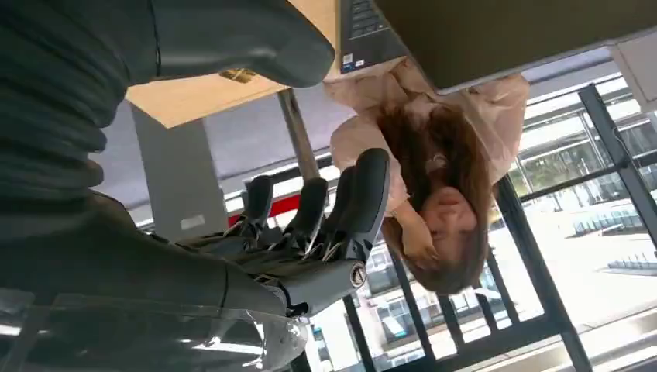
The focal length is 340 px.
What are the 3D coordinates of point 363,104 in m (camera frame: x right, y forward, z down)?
(0.087, 0.854, -0.216)

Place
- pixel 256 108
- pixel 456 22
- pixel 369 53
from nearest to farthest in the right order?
pixel 456 22, pixel 369 53, pixel 256 108

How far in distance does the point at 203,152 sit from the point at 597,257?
416.7cm

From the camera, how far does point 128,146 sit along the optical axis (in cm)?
225.7

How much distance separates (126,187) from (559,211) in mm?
4303

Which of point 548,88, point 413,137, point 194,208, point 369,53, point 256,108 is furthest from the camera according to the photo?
point 548,88

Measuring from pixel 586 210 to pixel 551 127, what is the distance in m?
0.98

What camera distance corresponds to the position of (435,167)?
2.510 feet

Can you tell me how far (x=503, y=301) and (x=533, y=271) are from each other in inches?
17.60

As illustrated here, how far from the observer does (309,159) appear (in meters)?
1.19

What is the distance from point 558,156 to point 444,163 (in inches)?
145.11

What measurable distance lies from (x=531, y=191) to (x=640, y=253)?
4.202ft

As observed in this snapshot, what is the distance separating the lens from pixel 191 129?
3.588ft

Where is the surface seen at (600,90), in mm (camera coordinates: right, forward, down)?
(3026, 3706, -1104)

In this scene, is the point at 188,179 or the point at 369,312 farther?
the point at 369,312

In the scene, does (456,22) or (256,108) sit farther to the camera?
(256,108)

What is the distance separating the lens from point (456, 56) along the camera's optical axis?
0.832 feet

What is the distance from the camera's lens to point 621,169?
11.565 ft

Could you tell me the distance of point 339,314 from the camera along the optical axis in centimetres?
340.2

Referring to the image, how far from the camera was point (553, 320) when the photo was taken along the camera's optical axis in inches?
131.83

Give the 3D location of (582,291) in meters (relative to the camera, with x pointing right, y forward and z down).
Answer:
(2.618, 3.433, 1.060)

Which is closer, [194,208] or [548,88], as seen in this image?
[194,208]

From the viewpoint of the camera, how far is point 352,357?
327.5cm
